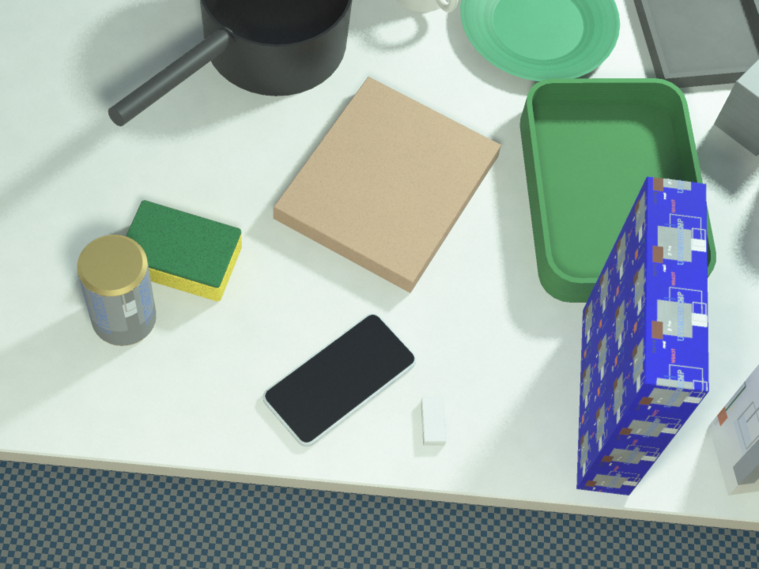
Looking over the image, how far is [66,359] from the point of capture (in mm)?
1350

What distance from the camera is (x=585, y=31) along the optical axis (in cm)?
158.2

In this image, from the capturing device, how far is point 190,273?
1.362 metres

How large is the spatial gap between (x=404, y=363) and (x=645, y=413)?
0.304 m

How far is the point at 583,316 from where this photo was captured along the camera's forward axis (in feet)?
4.628

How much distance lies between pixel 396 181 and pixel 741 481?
473mm

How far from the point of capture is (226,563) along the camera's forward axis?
6.283ft

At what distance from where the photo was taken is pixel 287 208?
1.419 metres

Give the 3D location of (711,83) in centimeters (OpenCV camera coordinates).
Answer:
(38.9, -23.5, 156.2)

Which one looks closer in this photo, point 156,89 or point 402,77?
point 156,89

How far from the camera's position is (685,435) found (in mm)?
1362

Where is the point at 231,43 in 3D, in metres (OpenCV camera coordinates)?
(-0.159, -0.260, 1.438)

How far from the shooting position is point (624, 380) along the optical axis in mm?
1165

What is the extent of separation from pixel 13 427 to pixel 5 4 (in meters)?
0.524

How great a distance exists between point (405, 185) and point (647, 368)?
437mm

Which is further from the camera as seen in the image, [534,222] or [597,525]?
[597,525]
